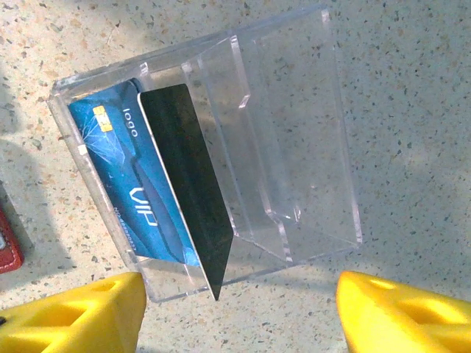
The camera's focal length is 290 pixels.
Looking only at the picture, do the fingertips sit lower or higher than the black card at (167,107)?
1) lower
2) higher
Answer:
1)
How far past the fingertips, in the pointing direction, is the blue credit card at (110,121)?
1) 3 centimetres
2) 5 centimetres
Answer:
2)
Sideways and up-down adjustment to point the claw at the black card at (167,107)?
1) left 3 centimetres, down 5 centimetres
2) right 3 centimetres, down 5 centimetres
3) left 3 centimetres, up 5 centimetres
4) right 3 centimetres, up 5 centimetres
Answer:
3)
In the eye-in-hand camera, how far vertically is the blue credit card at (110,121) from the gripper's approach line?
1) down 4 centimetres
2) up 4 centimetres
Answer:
2)
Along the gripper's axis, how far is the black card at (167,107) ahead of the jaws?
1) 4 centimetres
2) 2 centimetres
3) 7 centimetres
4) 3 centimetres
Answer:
1)
